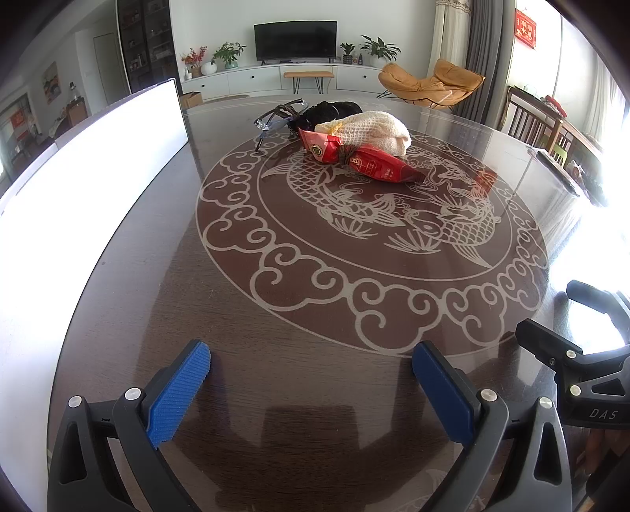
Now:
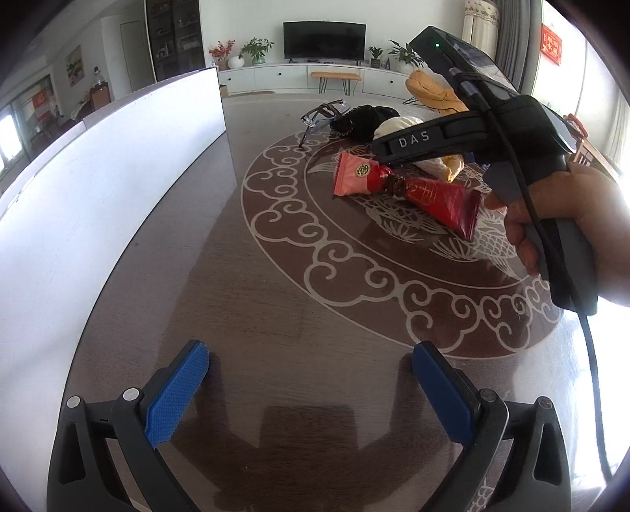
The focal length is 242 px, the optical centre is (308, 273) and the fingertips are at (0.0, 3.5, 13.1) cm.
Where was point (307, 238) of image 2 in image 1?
[255, 243]
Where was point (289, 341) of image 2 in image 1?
[235, 348]
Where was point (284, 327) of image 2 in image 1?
[229, 335]
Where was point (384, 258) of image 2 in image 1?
[333, 258]
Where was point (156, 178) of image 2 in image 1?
[120, 196]
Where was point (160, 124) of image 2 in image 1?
[120, 143]
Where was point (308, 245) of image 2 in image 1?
[256, 251]
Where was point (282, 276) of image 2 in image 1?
[229, 284]
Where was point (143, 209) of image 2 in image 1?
[108, 229]
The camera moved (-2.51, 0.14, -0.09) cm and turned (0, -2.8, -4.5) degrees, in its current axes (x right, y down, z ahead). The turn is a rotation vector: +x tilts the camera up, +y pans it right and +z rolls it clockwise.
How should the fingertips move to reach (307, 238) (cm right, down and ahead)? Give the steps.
Same point in image 1: (255, 243)
Lens distortion: small
With the camera's turn undone = (255, 243) rotated by (0, 2.8, 4.5) degrees = (270, 240)
Parallax in x = 270 − 307 = -37 px
Pixels from centre = 270 − 308 = -38 px
Depth = (focal length × move right − pixels from centre × move ahead) / parallax = (242 × (-2.51) − (-38) × (-0.09)) / (-37) = (-607.42 − 3.42) / (-37) = -610.84 / (-37) = 16.5 cm
Right of the camera = (x − centre x) × depth / focal length = (307 − 308) × 16.5 / 242 = -0.1 cm
Down from the camera = (y − centre y) × depth / focal length = (238 − 273) × 16.5 / 242 = -2.4 cm
Offset = (right, down, depth) − fingertips = (-0.1, -2.4, 16.5) − (0.0, 3.5, 13.1) = (-0.1, -5.9, 3.4) cm
Would closing now pinch that exact spot? no
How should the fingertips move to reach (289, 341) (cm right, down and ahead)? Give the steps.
Same point in image 1: (235, 348)
Lens distortion: too large to triangulate
Depth by eye ≈ 11.8 cm
Right of the camera = (x − centre x) × depth / focal length = (289 − 308) × 11.8 / 242 = -0.9 cm
Down from the camera = (y − centre y) × depth / focal length = (341 − 273) × 11.8 / 242 = 3.3 cm
Offset = (right, down, depth) − fingertips = (-0.9, 3.3, 11.8) − (0.0, 3.5, 13.1) = (-0.9, -0.2, -1.3) cm
Would closing now pinch that exact spot? yes
